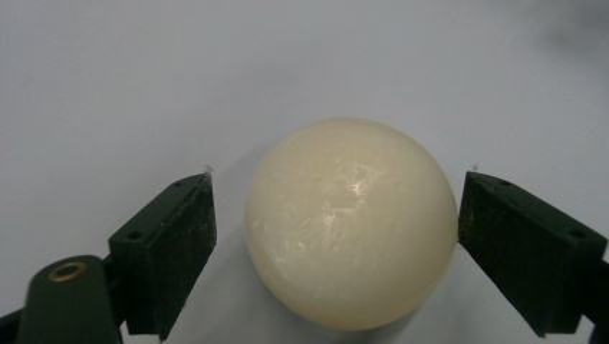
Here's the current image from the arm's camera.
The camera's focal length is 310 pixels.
what depth is the cream-coloured ball at pixel <351, 224> at
Answer:
8.7 centimetres
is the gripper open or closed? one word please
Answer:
open
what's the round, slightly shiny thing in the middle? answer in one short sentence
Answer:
it looks like a smooth cream-coloured ball.
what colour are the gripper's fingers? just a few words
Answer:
black or very dark
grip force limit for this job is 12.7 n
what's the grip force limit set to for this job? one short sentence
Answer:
the grip force limit is 12.7 n.
